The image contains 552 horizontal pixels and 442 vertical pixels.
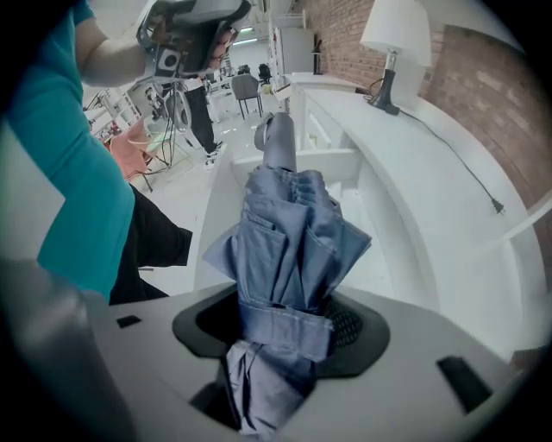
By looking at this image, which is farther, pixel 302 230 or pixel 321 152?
pixel 321 152

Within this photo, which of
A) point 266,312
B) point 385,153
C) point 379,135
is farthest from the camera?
point 379,135

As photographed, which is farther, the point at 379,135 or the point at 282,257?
the point at 379,135

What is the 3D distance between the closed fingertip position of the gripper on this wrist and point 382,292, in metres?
0.216

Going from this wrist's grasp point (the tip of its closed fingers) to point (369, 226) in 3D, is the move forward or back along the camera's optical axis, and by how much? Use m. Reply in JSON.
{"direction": "forward", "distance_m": 0.135}

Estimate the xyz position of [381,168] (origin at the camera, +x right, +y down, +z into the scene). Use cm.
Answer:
(15.9, -8.1, 16.5)

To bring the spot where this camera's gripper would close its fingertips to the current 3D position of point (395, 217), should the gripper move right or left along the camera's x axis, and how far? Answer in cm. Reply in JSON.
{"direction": "right", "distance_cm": 19.4}

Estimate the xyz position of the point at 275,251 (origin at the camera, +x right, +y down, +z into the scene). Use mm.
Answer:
(-2, 18, 76)

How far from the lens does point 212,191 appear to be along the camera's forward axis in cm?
17.8

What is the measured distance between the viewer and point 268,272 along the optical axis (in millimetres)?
77

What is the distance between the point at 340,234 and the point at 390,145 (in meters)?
0.261

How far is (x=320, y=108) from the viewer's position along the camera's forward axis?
12.95 inches

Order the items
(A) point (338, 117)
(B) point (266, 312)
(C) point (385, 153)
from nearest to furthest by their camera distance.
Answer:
(B) point (266, 312)
(C) point (385, 153)
(A) point (338, 117)

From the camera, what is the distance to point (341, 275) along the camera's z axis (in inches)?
2.98

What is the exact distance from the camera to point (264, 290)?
0.077 metres

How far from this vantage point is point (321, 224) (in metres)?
0.078

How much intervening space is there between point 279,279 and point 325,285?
0.032 m

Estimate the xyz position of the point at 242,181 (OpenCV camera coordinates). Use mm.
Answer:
(-81, -87, 277)

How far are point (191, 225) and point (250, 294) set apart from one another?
1197mm

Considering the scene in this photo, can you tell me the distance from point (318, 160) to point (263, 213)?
0.230 m

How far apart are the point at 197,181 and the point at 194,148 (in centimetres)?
85.2

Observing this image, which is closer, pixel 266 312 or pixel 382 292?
pixel 266 312

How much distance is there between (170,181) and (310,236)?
1928 millimetres

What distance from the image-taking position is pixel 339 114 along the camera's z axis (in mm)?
264

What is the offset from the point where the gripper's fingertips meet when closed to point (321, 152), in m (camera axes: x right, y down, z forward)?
(0.093, -0.193, 0.136)

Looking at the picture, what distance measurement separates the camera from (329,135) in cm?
31.5

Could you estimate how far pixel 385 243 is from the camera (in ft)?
0.660
